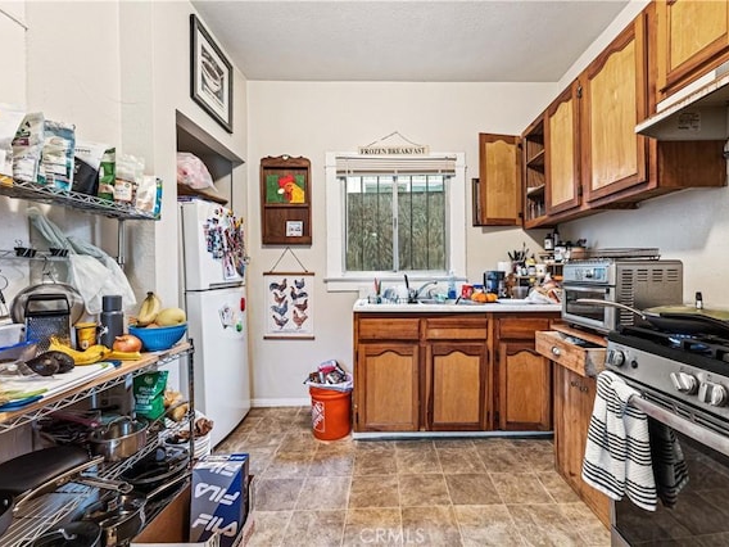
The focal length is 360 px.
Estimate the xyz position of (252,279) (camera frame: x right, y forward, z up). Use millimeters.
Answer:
(-949, 3105, -50)

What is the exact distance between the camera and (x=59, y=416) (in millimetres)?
1317

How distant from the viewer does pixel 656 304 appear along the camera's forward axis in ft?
4.74

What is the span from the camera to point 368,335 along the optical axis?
7.92 feet

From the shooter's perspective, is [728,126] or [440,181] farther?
[440,181]

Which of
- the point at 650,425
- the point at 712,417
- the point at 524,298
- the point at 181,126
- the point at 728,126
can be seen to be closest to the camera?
the point at 712,417

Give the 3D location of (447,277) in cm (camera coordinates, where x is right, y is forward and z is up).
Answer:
(72, 305, -4)

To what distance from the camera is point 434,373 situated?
2.39 m

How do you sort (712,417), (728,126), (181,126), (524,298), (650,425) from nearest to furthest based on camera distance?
(712,417) < (650,425) < (728,126) < (181,126) < (524,298)

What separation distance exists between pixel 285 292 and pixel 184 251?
1075 mm

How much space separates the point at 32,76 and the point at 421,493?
246 centimetres

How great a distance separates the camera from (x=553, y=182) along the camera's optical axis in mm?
2352

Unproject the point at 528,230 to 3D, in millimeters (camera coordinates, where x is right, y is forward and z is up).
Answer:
(1427, 3039, 373)

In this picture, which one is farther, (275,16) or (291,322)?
(291,322)

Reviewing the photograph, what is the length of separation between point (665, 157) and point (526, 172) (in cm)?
143

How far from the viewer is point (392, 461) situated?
7.12 ft

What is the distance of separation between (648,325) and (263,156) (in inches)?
114

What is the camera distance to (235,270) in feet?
8.45

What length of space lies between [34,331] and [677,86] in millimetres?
2493

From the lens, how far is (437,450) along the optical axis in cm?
230

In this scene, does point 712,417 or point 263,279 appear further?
point 263,279

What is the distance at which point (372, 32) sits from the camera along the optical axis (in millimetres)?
2379

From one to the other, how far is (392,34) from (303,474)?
2.82m
